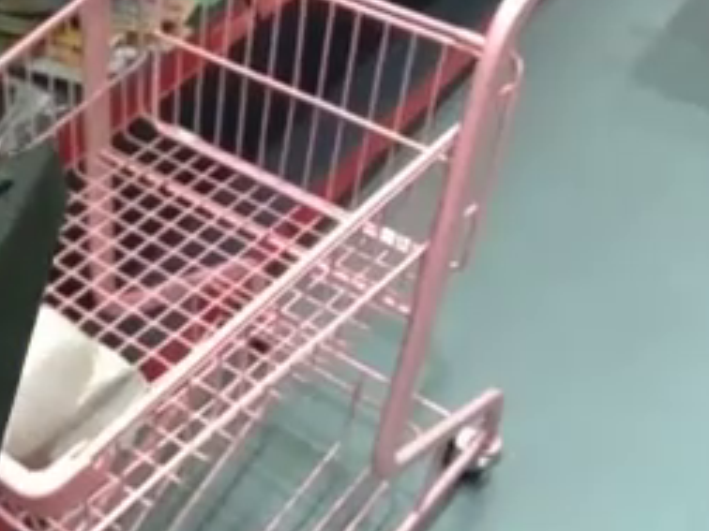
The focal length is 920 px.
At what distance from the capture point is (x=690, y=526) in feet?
3.999

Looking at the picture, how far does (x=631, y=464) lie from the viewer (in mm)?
1275

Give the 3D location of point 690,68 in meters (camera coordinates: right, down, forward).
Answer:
(0.658, -0.387, 1.801)

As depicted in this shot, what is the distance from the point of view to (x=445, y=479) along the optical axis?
1158mm

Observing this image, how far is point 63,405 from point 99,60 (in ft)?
1.343

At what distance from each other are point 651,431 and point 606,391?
0.081m

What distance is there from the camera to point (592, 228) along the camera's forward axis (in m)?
1.538

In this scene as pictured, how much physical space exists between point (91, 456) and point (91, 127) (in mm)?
454

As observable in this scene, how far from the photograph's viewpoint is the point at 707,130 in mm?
1693

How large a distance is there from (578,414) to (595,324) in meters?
0.163

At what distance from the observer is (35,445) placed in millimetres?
544

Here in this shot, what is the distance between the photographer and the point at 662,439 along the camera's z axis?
1298 mm

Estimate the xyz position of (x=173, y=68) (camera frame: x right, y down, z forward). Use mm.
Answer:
(-224, -238, 1103)

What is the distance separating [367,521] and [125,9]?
723 millimetres

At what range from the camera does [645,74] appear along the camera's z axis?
1790mm

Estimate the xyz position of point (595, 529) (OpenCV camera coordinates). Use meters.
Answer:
(0.308, 0.342, 1.215)

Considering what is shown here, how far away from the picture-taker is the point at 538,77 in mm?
1769
